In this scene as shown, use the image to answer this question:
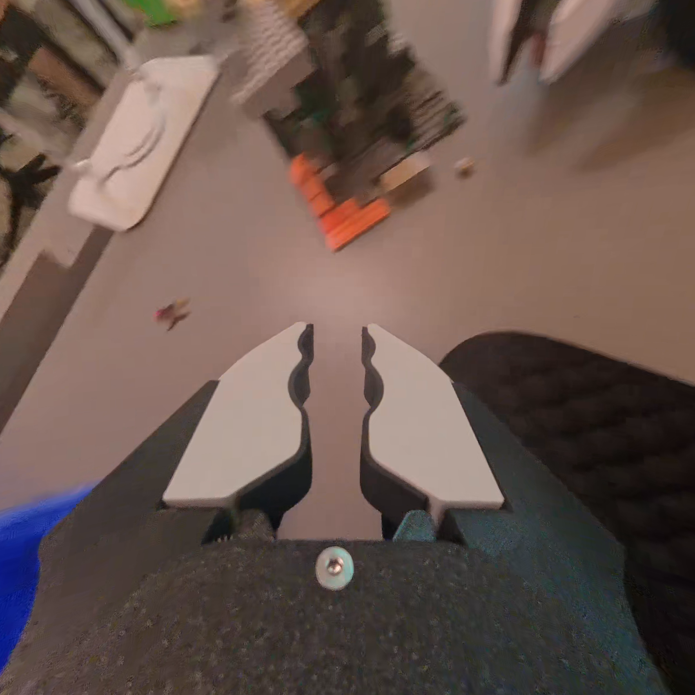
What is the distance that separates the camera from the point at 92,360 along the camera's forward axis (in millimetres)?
328

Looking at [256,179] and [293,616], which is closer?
[293,616]

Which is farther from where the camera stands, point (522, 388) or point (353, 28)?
point (353, 28)

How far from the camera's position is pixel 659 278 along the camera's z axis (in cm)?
17.2

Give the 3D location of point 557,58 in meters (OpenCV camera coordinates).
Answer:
(0.102, -0.141, 0.158)

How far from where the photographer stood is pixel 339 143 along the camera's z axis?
0.265m

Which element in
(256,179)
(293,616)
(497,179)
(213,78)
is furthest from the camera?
(213,78)

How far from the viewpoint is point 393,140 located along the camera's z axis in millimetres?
248

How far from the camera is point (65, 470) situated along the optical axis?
0.305 metres

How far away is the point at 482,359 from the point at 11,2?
6.278ft

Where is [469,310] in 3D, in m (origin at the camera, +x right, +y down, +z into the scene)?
(0.077, -0.024, 0.203)

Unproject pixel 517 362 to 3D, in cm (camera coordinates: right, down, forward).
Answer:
(9.0, 0.8, 16.9)

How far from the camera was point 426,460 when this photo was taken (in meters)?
0.071

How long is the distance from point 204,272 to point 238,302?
56mm

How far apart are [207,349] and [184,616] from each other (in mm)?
255

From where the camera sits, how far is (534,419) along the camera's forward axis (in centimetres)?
16.1

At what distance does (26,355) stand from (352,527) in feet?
1.462

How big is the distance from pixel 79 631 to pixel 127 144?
49.5cm

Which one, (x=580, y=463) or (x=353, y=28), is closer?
(x=580, y=463)

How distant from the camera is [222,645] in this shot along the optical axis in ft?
0.133

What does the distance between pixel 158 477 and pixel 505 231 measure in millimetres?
224

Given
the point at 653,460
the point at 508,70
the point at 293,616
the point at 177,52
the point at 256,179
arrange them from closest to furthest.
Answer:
the point at 293,616
the point at 653,460
the point at 508,70
the point at 256,179
the point at 177,52

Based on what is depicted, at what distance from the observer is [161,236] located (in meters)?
0.333
